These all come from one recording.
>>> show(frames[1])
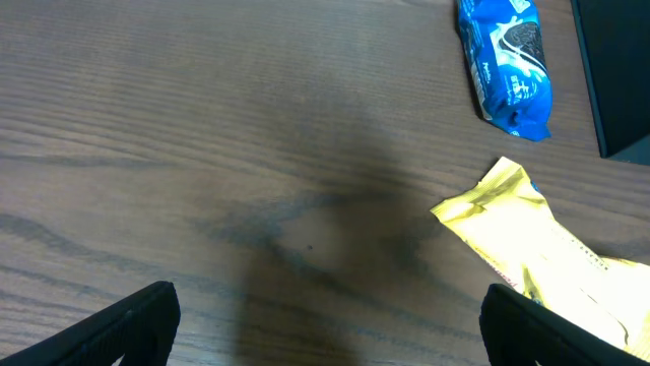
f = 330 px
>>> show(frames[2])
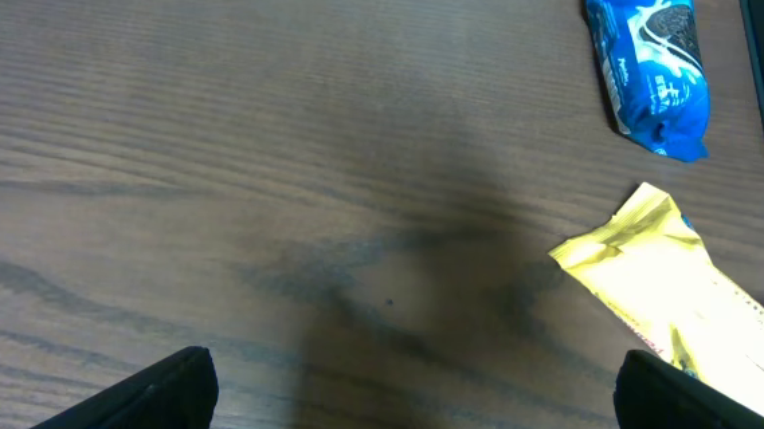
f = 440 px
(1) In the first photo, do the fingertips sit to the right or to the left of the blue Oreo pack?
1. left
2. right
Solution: 1
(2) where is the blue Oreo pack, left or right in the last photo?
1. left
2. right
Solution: 2
